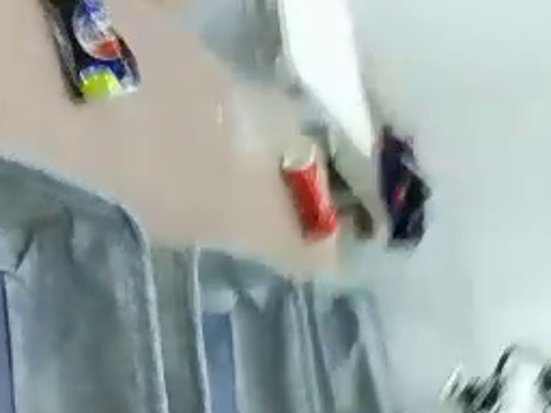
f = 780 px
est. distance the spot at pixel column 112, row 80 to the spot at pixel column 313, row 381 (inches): 14.9
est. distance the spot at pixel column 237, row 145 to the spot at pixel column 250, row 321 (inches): 9.5
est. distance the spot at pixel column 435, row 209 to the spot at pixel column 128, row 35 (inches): 133.7
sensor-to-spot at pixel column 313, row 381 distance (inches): 31.1
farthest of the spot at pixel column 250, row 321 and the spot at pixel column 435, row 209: spot at pixel column 435, row 209
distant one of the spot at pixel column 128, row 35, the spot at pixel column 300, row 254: spot at pixel column 300, row 254
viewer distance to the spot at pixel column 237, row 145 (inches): 37.1
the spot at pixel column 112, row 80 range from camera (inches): 23.2
